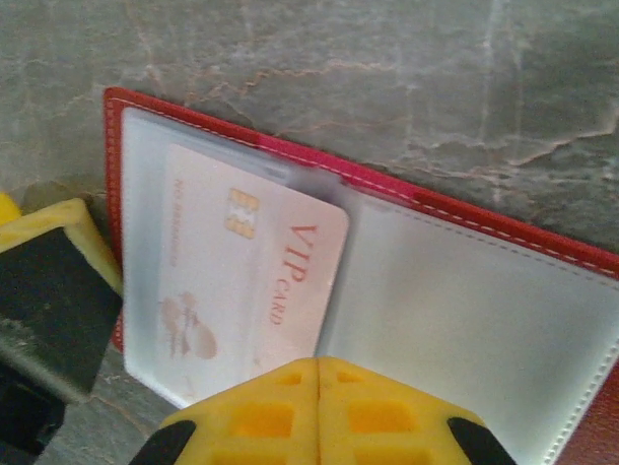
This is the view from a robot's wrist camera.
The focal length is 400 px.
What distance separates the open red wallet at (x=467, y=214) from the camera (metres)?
The depth is 0.083 m.
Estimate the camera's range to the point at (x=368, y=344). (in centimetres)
10.1 cm.
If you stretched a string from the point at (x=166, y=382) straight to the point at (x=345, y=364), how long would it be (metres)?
Around 0.087 m, point to point.
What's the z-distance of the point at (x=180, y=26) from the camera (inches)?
Around 4.3 in.
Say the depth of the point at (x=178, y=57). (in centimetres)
Looks like 11.2 cm.
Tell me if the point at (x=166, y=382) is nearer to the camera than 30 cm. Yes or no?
Yes
